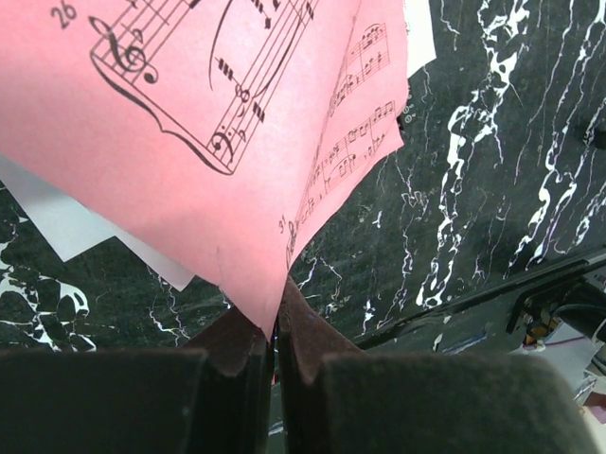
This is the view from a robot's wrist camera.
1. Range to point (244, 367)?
Roughly 68 millimetres.
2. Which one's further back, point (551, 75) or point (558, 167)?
Point (558, 167).
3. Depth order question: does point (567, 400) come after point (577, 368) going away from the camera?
No.
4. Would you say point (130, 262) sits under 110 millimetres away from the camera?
No.
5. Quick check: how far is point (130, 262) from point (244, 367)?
Roughly 204 millimetres.
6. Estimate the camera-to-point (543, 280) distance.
Roughly 540 millimetres.
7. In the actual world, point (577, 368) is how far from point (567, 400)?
Roughly 944 millimetres.
